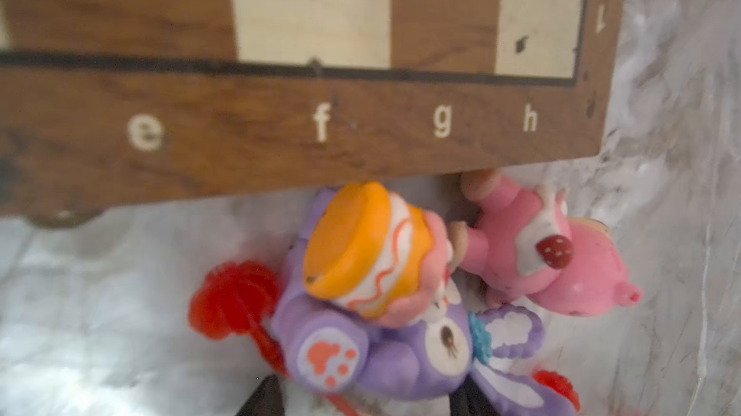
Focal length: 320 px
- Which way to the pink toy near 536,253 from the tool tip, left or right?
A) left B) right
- B
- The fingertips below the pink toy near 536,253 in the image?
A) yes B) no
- A
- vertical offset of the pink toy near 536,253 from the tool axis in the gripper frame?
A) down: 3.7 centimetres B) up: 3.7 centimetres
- B
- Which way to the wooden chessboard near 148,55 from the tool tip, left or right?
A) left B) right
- A
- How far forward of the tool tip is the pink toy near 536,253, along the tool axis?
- 1.1 centimetres.
